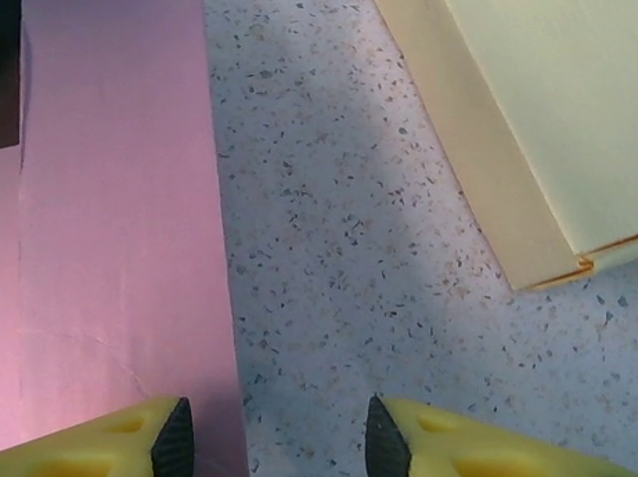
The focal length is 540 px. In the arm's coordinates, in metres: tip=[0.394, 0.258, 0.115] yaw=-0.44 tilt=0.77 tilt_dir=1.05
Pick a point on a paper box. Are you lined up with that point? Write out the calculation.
Paper box: at (111, 191)
Spot straight below the gripper: (254, 410)
Error right in the picture: about -0.032 m
Error up in the picture: about 0.042 m
Picture right, in the arm's axes = (cos(yaw), sin(yaw)) = (cos(-0.44), sin(-0.44)) = (0.905, -0.426)
Picture up, in the arm's axes = (-sin(yaw), cos(yaw)) = (0.426, 0.905)
Move = error right * picture right + error up * picture up = -0.032 * (0.905, -0.426) + 0.042 * (0.426, 0.905) = (-0.011, 0.052) m
Goal = tip + move = (0.394, 0.258) + (-0.011, 0.052) = (0.383, 0.310) m
Distance to move = sqrt((-0.011)^2 + 0.052^2) = 0.053 m
Lined up (within 0.02 m)? 0.053 >= 0.02, so no
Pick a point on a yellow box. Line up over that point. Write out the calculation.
Yellow box: at (547, 67)
Spot straight below the gripper: (254, 410)
Error right in the picture: about 0.102 m
Error up in the picture: about 0.115 m
Picture right, in the arm's axes = (cos(yaw), sin(yaw)) = (cos(-0.44), sin(-0.44)) = (0.905, -0.426)
Picture up, in the arm's axes = (-sin(yaw), cos(yaw)) = (0.426, 0.905)
Move = error right * picture right + error up * picture up = 0.102 * (0.905, -0.426) + 0.115 * (0.426, 0.905) = (0.141, 0.061) m
Goal = tip + move = (0.394, 0.258) + (0.141, 0.061) = (0.535, 0.319) m
Distance to move = sqrt(0.141^2 + 0.061^2) = 0.154 m
Already lined up (within 0.02 m)? 0.154 >= 0.02, so no
